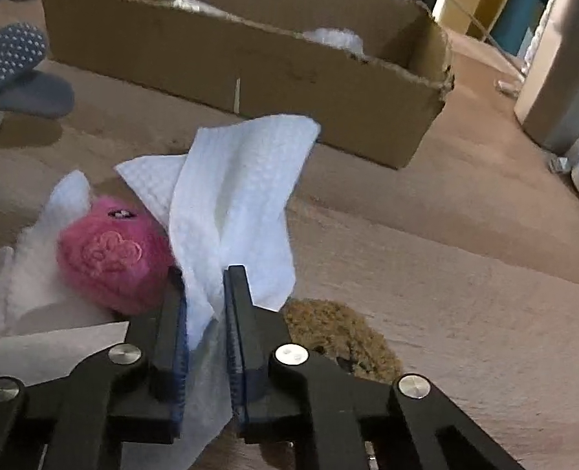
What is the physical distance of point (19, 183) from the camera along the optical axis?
0.17 metres

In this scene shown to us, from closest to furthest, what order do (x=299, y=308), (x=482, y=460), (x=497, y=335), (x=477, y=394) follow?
1. (x=482, y=460)
2. (x=299, y=308)
3. (x=477, y=394)
4. (x=497, y=335)

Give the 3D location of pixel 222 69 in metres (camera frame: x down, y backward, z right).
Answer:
(-0.092, -0.206, -0.035)

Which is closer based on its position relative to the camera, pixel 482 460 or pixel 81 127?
pixel 482 460

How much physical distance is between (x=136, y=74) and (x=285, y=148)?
0.14 m

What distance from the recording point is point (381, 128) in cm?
21.4

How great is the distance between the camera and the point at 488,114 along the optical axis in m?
0.32

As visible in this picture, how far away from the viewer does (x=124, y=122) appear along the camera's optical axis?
8.38 inches

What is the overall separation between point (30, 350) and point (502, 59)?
0.54 metres

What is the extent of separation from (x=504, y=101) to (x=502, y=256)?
0.21 m

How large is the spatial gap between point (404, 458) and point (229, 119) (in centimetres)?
21.1

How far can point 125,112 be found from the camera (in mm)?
218

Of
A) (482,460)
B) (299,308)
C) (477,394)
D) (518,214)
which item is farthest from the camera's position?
(518,214)

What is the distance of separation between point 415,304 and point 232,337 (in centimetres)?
12.2

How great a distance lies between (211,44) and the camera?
0.19m

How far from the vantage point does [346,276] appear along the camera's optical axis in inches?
7.45

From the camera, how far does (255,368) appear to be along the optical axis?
3.16 inches

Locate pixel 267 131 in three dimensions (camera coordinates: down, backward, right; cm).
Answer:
(-4.2, -16.0, -0.9)

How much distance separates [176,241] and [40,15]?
1.006 feet

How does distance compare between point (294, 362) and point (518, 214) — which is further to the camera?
point (518, 214)

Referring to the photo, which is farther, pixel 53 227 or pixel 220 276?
pixel 53 227

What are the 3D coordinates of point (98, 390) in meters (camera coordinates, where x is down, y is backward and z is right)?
(0.031, -0.067, -0.035)

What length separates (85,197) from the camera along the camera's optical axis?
16.4cm
